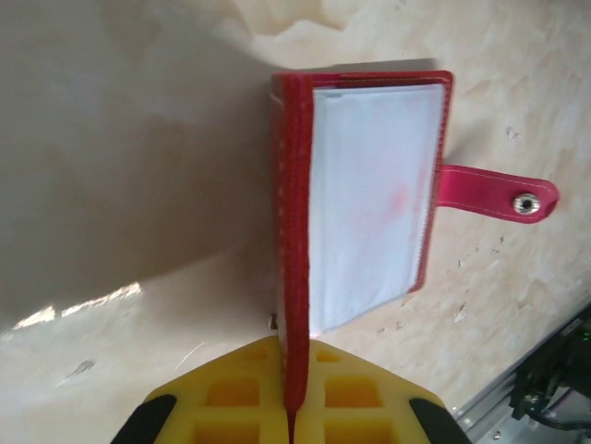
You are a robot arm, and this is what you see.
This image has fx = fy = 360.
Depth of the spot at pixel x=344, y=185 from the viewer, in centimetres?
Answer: It's roughly 13.3 centimetres from the lens.
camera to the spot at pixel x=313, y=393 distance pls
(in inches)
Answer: It's 2.6 inches away.
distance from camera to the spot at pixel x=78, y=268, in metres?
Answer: About 0.099 metres.
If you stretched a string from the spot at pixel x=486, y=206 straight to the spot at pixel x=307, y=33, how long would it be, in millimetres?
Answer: Around 105 millimetres, point to point.
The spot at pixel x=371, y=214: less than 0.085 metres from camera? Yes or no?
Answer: no
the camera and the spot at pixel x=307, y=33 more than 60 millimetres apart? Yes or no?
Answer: yes
